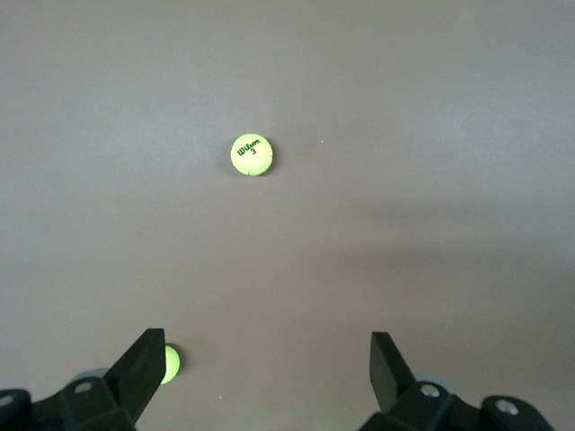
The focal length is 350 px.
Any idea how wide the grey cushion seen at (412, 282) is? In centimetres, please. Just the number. No grey cushion in view
